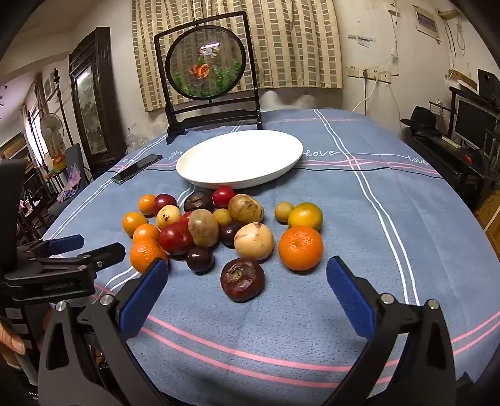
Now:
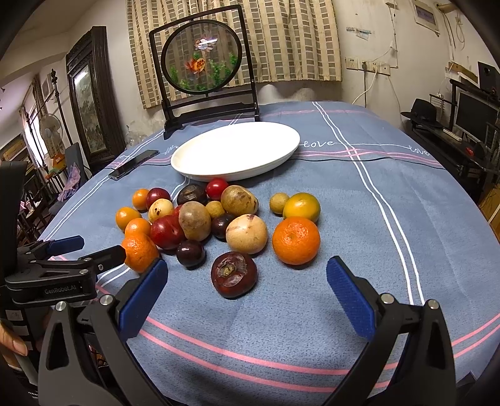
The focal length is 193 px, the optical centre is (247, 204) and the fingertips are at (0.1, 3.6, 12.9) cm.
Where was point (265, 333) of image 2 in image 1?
[273, 333]
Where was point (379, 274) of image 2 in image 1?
[377, 279]
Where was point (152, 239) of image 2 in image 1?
[161, 244]
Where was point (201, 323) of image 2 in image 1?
[212, 325]
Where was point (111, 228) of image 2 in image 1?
[116, 232]
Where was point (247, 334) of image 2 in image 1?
[256, 335]
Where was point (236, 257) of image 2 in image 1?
[244, 263]
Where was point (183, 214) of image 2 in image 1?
[193, 221]
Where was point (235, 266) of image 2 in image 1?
[244, 272]
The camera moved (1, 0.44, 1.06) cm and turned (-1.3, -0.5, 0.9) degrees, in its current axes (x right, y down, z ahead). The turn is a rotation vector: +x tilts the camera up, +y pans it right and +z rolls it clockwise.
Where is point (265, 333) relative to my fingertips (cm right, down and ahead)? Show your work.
Match in image 1: (273, 333)
Lens distortion: too large to triangulate
Depth by eye ≈ 11.7 cm
Right of the camera ≈ 1.3 cm
Down from the camera ≈ 9.4 cm
From the fingertips = (right, down, depth) - fingertips = (1.3, 9.4, 11.7) - (0.1, 3.6, 12.9) = (1.2, 5.8, -1.2) cm
Would the fingertips close on that exact spot? no
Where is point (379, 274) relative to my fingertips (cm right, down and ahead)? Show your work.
Match in image 1: (377, 279)
Lens distortion: too large to triangulate
Depth by eye ≈ 13.4 cm
Right of the camera ≈ 11.8 cm
Down from the camera ≈ 6.4 cm
From the fingertips = (right, down, depth) - fingertips = (11.8, 6.4, 13.4) - (0.1, 3.6, 12.9) = (11.7, 2.8, 0.5) cm
Would the fingertips close on that exact spot? no
